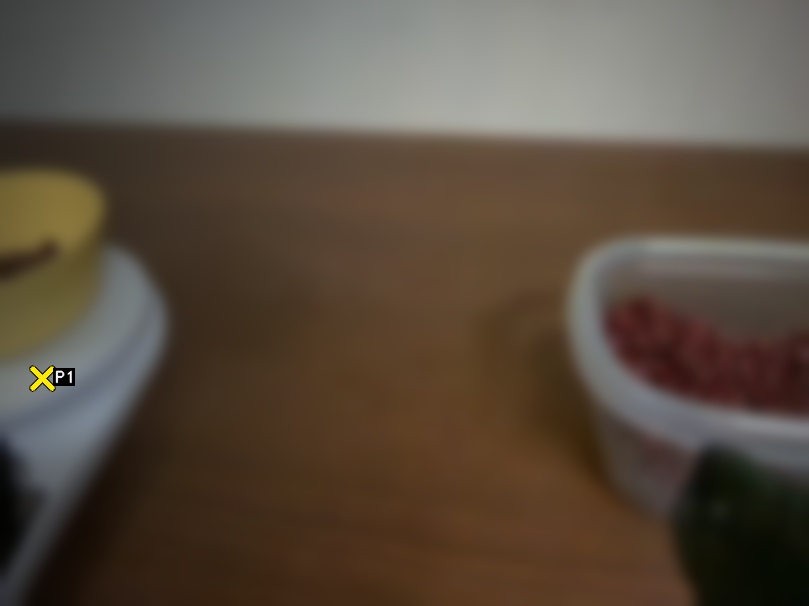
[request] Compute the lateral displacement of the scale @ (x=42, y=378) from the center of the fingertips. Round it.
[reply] 14 centimetres to the left
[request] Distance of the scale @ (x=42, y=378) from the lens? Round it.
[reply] approximately 31 centimetres
